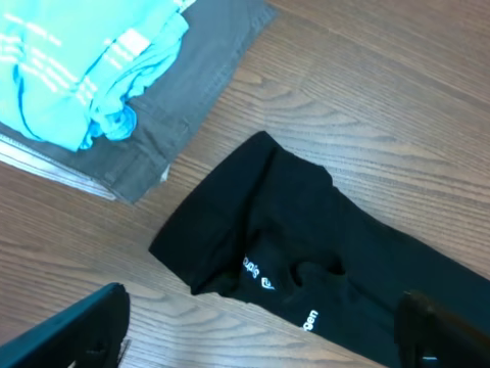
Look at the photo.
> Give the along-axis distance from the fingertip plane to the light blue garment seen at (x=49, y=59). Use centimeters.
23.0 centimeters
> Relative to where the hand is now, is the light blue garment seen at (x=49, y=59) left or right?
left
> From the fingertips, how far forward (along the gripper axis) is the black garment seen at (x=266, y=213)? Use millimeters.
271 millimeters
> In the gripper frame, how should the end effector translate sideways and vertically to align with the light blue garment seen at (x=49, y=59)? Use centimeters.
left by 18.5 centimeters, then up by 4.4 centimeters
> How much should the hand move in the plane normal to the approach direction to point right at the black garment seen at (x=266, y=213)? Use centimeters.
right by 0.3 centimeters, then down by 13.3 centimeters
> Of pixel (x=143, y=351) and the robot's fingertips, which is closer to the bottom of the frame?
pixel (x=143, y=351)
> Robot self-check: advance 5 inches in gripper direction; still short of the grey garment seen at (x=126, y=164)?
yes
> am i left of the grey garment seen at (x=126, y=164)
no
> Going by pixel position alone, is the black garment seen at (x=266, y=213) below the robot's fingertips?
no
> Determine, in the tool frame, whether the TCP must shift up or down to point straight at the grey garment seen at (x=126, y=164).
down
